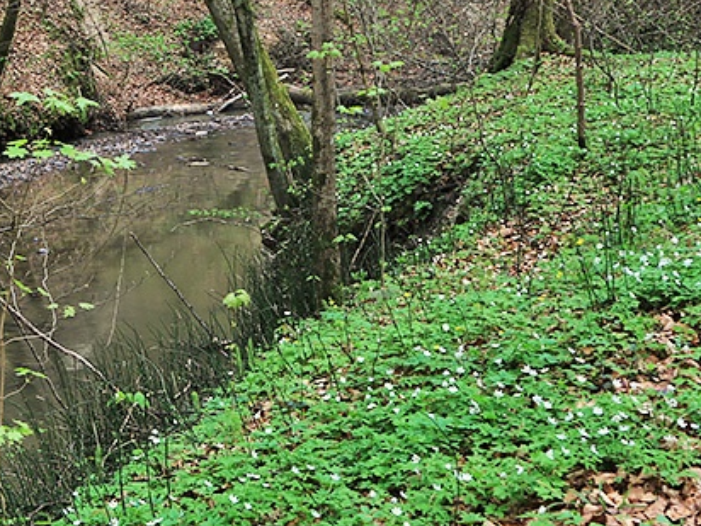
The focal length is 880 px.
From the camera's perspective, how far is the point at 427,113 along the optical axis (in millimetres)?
13191

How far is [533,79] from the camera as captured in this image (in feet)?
42.1

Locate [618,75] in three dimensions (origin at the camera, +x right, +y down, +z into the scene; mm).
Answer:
(4103, -2913, 14168)

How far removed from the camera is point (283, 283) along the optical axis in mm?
8174

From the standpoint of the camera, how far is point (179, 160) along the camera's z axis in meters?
16.9

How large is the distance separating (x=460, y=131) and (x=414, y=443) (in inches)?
276

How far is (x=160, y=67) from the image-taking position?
21.7 meters

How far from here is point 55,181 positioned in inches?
625

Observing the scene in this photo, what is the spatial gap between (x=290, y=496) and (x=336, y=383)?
1.37 metres

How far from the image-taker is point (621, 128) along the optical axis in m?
10.3

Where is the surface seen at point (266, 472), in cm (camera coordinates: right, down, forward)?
(-47, 113, 475)

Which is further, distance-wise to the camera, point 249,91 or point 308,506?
point 249,91

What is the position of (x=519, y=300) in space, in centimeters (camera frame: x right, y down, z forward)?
(115, 26, 629)

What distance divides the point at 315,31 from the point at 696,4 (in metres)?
11.4

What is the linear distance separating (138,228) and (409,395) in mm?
9164

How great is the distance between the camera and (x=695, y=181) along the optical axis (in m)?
7.98

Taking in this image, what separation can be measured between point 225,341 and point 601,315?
3363 mm

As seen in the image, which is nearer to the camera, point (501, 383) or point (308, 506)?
point (308, 506)

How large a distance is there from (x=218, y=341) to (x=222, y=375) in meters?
0.75

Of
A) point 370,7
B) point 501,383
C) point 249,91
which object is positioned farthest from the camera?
point 370,7

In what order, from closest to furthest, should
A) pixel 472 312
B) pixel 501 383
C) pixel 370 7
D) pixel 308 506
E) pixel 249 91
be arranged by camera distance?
1. pixel 308 506
2. pixel 501 383
3. pixel 472 312
4. pixel 249 91
5. pixel 370 7

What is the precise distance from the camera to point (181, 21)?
72.5ft

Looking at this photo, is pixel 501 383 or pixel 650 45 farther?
pixel 650 45
